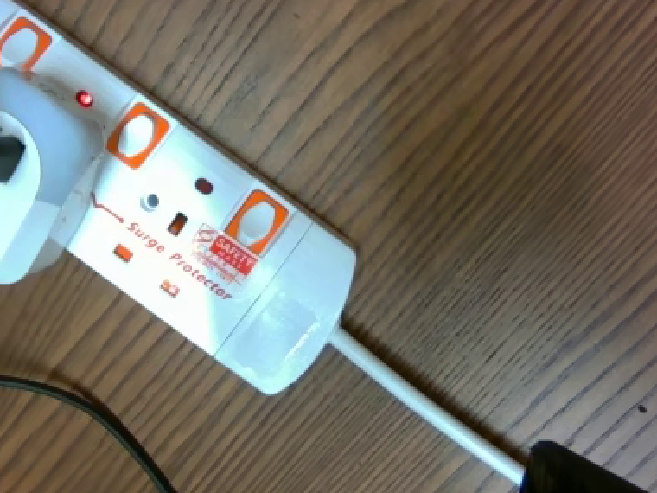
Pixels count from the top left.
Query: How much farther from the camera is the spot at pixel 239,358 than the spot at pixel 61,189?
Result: The spot at pixel 239,358 is farther by 3.9 cm.
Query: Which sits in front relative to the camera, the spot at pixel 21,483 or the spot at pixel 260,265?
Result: It looks like the spot at pixel 260,265 is nearer.
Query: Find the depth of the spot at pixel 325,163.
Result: I'd estimate 22.5 cm.
